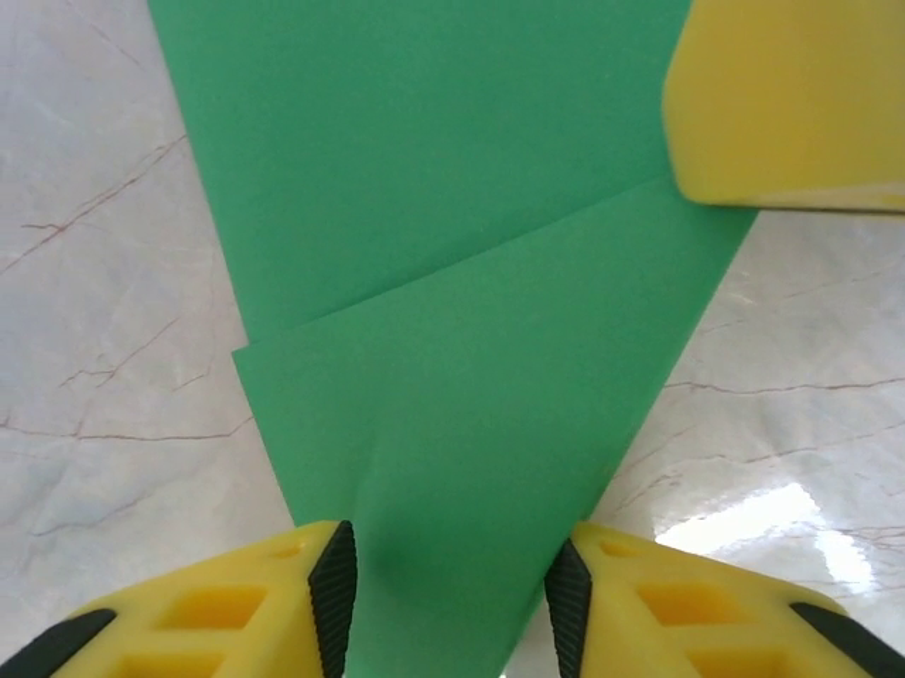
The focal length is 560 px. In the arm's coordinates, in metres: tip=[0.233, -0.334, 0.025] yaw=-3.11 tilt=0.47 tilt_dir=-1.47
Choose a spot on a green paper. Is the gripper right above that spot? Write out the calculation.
Green paper: pixel (460, 413)
Where the gripper would land: (449, 542)
Gap right in the picture ≈ 0.003 m
Gap up in the picture ≈ 0.022 m
Picture right, in the arm's axes = (cos(yaw), sin(yaw)) = (cos(-3.11), sin(-3.11)) = (-1.000, -0.032)
Picture up, in the arm's axes = (-sin(yaw), cos(yaw)) = (0.032, -1.000)
Move = gap right * picture right + gap up * picture up = 0.003 * (-1.000, -0.032) + 0.022 * (0.032, -1.000) = (-0.002, -0.022) m
Goal = tip + move = (0.233, -0.334) + (-0.002, -0.022) = (0.231, -0.356) m
Length of the move = sqrt((-0.002)^2 + (-0.022)^2) = 0.022 m
Lined up (within 0.02 m)? 0.022 >= 0.02, so no
